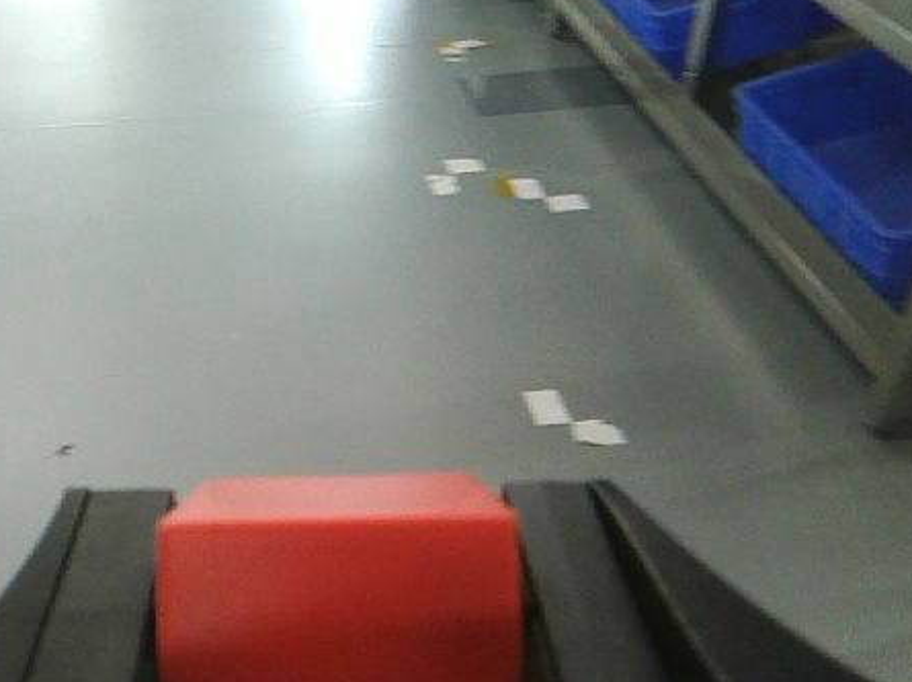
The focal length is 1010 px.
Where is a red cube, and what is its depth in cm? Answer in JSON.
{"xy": [341, 609], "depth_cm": 9.4}
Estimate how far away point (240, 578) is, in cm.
9.4
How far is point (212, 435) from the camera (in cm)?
143.1
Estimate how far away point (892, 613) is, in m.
1.218
